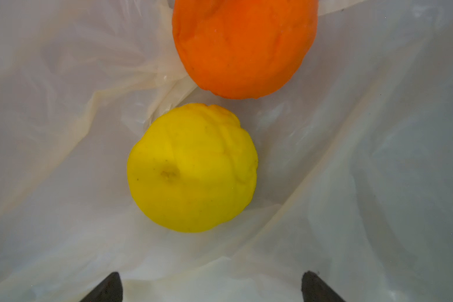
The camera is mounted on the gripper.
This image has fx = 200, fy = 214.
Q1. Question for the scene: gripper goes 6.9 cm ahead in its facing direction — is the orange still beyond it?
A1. No

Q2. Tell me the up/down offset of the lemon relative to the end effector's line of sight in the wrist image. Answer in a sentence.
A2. Nudge it 4.8 cm up.

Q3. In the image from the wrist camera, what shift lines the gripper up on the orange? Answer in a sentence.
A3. I'd say 1.5 cm right and 9.4 cm up.

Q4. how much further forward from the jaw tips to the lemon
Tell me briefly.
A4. 1.8 cm forward.

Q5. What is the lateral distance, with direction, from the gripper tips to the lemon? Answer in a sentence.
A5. My estimate is 0.8 cm left.

